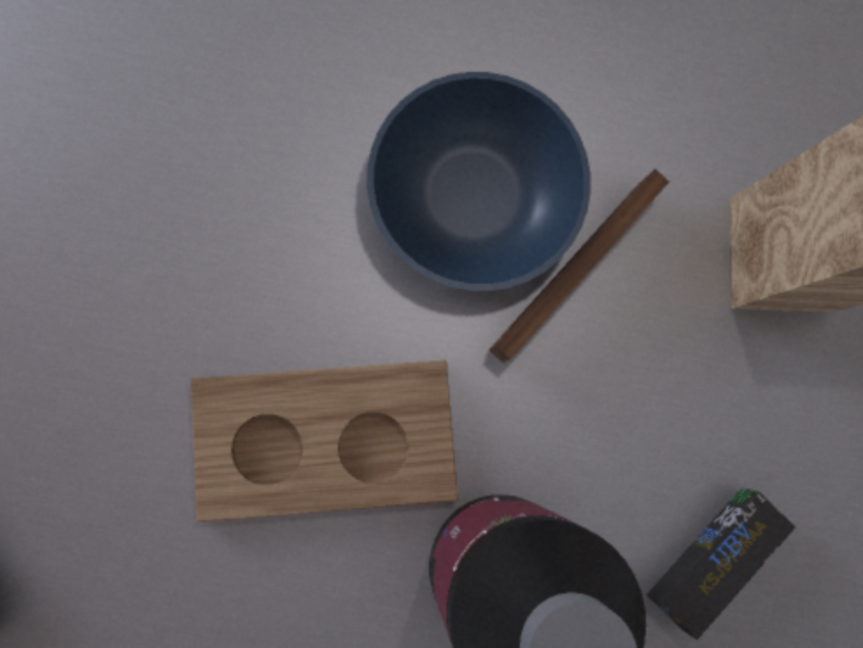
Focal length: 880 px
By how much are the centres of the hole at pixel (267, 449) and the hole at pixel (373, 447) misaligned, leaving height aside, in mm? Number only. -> 46
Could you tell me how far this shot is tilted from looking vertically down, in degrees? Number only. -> 8
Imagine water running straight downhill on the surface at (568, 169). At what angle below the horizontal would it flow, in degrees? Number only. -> 60
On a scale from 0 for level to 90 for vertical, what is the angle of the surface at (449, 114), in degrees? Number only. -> 49
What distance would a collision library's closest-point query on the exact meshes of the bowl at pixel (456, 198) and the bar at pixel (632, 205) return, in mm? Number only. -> 6
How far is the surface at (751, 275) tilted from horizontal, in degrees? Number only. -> 90
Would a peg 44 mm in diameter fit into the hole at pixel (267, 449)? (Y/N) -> N.
